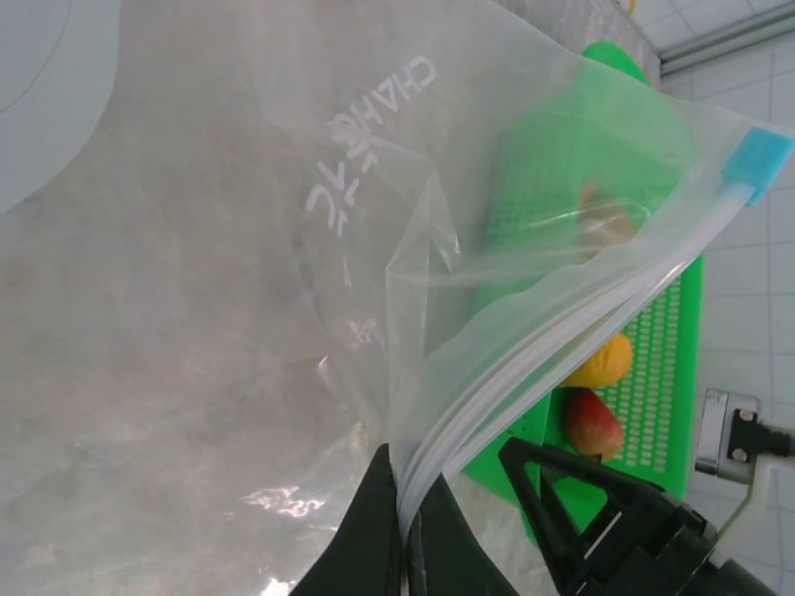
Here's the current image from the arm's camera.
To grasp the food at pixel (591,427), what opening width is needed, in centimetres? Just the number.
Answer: 4.5
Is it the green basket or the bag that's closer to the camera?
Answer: bag
